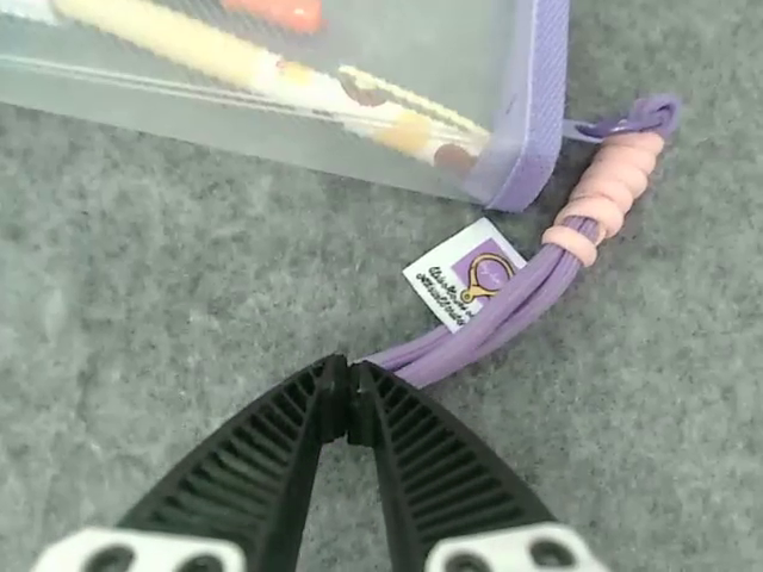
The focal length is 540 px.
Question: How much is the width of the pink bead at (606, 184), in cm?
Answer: Looks like 1.5 cm.

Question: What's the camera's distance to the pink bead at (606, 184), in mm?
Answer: Looks like 145 mm.

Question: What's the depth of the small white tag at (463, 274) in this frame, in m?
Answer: It's about 0.147 m away.

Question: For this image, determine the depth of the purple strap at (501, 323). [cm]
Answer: 13.9 cm from the camera.

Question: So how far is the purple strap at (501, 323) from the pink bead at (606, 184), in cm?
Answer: The distance is about 4.7 cm.

